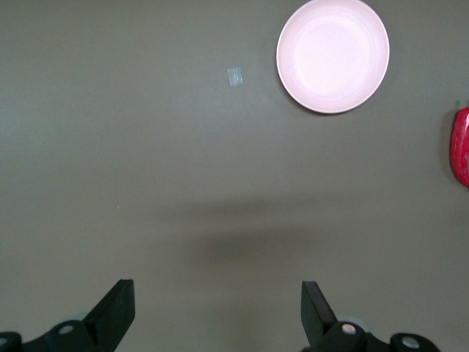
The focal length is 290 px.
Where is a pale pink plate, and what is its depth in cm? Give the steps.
Location: (333, 49)
Opposite edges: (277, 56), (388, 56)
Size in pixels = 388 - 277 = 111 px
True size ≈ 19.5 cm
Distance = focal length * true size / size in pixels = 290 * 19.5 / 111 = 50.9 cm
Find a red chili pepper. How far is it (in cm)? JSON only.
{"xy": [458, 147], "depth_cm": 51.4}
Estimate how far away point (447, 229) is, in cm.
55.4
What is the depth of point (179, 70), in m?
0.535
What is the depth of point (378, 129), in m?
0.534
